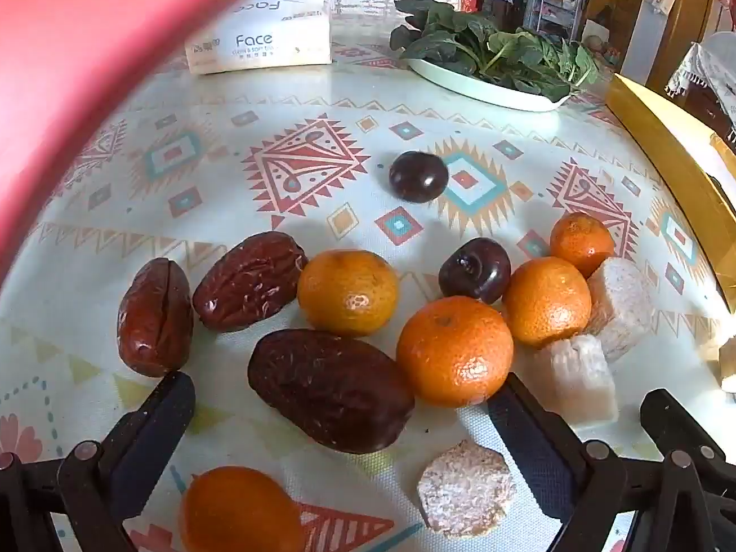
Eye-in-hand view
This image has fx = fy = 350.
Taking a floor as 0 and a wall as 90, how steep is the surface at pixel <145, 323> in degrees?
7°.
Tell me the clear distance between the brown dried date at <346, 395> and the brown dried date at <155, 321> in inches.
0.9 in.
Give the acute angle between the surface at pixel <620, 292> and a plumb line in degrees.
87°.
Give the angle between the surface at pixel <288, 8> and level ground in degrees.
27°.
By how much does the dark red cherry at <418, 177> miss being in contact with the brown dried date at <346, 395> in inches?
3.3 in.
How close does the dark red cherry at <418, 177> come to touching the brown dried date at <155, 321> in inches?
4.0 in.
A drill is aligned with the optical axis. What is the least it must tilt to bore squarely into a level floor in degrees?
36°.
